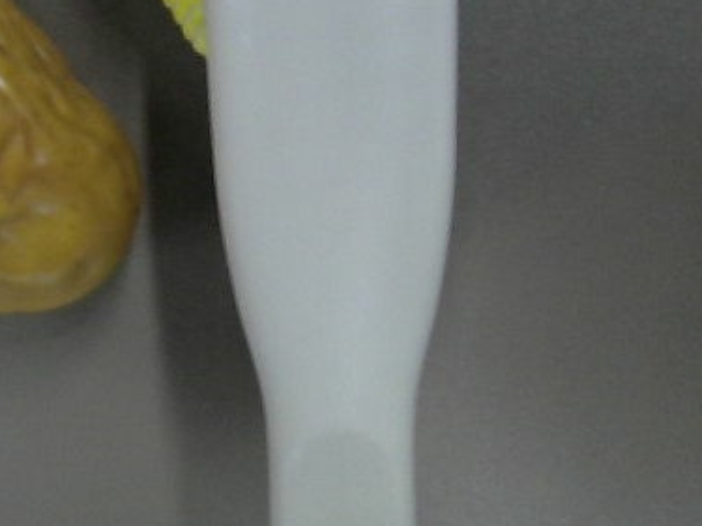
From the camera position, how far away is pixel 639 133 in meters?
0.207

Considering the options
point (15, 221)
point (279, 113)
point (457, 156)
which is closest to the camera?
point (279, 113)

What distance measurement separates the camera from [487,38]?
0.661ft

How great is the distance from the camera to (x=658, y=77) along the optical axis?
204 mm

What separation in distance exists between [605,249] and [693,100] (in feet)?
0.125

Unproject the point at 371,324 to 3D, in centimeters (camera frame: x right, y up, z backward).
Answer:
(0.3, -0.9, -12.2)

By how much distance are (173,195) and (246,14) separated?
0.296 feet

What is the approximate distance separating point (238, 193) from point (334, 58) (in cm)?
2.3

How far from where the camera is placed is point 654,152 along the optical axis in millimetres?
208

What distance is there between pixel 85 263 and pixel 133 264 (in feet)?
0.098

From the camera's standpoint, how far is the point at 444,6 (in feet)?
0.411

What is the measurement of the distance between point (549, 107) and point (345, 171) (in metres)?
0.100

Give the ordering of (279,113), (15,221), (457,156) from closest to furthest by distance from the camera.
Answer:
(279,113), (15,221), (457,156)

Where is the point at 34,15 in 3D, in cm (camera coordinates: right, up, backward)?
(-7.2, 5.6, -19.4)

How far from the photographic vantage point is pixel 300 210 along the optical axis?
0.120m

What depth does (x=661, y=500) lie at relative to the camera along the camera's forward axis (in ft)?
0.736

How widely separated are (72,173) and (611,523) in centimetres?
15.8

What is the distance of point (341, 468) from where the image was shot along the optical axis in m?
0.121

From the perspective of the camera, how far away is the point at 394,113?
0.120 metres

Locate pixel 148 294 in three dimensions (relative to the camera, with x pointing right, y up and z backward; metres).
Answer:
(-0.050, -0.008, -0.209)

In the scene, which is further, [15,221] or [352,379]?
[15,221]

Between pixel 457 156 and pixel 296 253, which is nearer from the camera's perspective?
pixel 296 253
